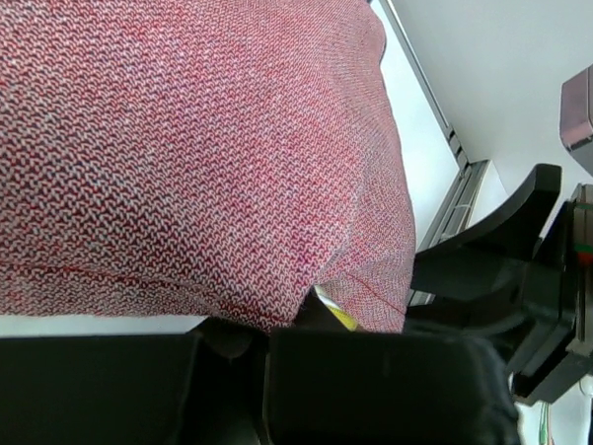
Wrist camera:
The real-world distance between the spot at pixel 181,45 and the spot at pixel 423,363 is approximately 87mm.
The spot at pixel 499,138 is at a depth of 608mm.
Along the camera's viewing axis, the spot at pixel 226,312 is 87mm out.
